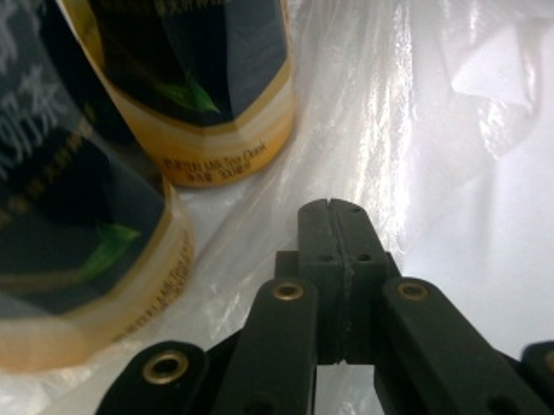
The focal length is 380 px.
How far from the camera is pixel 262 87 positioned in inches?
4.01

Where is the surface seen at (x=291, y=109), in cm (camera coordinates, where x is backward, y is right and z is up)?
(-12.3, 0.5, 3.2)

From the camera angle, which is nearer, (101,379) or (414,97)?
(101,379)

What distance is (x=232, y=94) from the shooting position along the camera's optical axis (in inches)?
3.78

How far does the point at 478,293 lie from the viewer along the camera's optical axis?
0.11m

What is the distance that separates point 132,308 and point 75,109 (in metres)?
0.05

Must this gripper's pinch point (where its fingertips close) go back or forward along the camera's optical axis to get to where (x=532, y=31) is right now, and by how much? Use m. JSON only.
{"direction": "forward", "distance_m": 0.052}

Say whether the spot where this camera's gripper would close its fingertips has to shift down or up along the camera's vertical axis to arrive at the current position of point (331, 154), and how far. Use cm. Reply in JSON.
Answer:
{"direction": "up", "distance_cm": 2.4}

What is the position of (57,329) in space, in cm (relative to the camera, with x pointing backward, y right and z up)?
(-7.2, -4.1, -2.3)

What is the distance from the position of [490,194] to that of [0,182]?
5.16 inches

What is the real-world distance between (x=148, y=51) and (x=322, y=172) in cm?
5.9

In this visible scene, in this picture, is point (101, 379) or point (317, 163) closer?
point (101, 379)

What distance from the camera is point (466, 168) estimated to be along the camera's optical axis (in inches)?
5.07

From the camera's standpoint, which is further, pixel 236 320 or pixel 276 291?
pixel 236 320

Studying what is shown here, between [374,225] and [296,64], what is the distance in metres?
0.07

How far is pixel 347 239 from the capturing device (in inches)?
3.29

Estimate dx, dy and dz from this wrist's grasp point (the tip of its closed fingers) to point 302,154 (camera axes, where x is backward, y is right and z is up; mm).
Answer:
(-6, -6, 24)

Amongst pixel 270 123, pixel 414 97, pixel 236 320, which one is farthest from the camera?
pixel 414 97

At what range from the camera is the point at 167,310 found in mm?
90

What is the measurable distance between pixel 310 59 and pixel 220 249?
0.291 feet

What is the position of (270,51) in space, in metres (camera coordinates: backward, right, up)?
(-0.097, -0.001, 0.041)

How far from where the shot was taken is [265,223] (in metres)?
0.10

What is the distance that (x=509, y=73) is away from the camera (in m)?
0.15

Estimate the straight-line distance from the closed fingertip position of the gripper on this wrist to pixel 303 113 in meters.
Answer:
0.04

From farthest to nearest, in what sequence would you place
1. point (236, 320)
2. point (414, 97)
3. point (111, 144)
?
point (414, 97) → point (236, 320) → point (111, 144)

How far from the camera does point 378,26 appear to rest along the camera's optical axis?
159 millimetres

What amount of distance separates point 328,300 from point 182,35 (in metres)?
0.06
